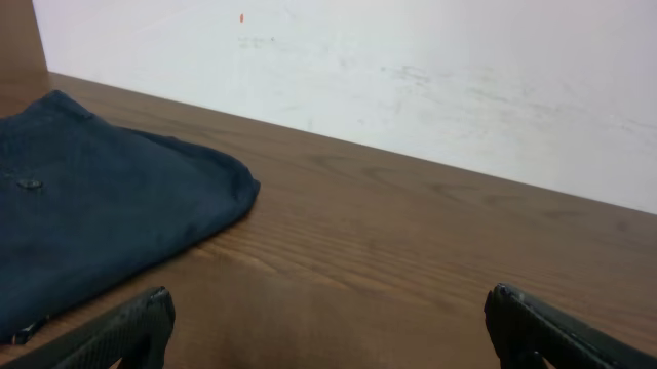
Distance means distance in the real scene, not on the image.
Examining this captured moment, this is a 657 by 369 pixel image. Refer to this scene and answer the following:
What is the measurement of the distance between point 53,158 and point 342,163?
1.206 ft

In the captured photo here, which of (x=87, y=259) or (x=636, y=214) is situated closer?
(x=87, y=259)

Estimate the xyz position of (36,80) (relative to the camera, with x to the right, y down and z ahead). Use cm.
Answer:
(-51.3, -18.3, 57.3)

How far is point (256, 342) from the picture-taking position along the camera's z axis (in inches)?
10.30

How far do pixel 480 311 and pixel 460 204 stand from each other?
0.677 feet

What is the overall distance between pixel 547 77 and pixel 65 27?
0.824 metres

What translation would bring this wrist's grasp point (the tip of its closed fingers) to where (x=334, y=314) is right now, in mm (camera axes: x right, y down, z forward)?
(3, 82, 205)

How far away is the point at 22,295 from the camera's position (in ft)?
0.723

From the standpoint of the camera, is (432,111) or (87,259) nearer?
(87,259)

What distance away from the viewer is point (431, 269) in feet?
1.239

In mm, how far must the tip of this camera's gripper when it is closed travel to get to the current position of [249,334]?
202

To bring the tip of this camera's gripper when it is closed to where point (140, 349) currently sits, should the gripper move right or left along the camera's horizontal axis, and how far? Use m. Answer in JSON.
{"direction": "left", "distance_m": 0.047}

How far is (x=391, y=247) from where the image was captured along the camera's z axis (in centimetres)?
39.4

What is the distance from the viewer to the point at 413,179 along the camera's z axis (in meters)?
0.550

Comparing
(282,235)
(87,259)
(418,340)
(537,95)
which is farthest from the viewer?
(537,95)

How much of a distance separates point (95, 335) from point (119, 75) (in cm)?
68.6

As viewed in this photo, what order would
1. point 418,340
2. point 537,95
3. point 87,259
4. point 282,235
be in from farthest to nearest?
1. point 537,95
2. point 282,235
3. point 418,340
4. point 87,259

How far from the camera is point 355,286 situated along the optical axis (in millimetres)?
332

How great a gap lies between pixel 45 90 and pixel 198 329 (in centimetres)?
54.2

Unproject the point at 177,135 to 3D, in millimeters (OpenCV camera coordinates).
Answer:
(-237, -76, 511)

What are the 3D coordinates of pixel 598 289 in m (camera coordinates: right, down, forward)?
(0.333, 0.130, 0.410)

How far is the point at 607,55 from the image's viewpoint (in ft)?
1.672

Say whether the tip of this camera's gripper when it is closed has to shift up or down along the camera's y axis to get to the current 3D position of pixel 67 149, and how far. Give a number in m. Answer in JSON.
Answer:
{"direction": "up", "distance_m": 0.071}

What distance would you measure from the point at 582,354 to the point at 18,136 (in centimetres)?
46.4

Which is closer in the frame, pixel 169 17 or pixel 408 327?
pixel 408 327

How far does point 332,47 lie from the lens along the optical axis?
0.548m

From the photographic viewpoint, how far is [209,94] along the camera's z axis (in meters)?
0.612
